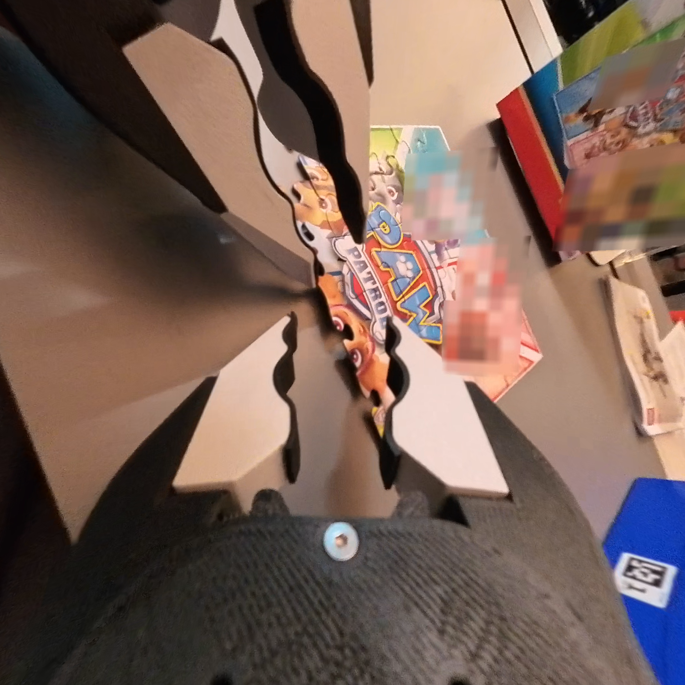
the point at (342, 171) further than 20cm from cam
Answer yes or no.
Answer: No.
Is the point at (288, 255) nearer than 8.9cm to the camera or not? Answer yes or no.
Answer: No.
What is the distance between the camera and the point at (44, 75) in cm? Use a full sentence.
Answer: The point at (44, 75) appears at a camera distance of 12.4cm.
How far is the point at (271, 466) from where the picture was taken in cm? Use a full sentence.
Answer: The depth of the point at (271, 466) is 6.8cm.
is the point at (396, 156) more distant from the lens than the point at (548, 544)
Answer yes or no.
Answer: Yes.
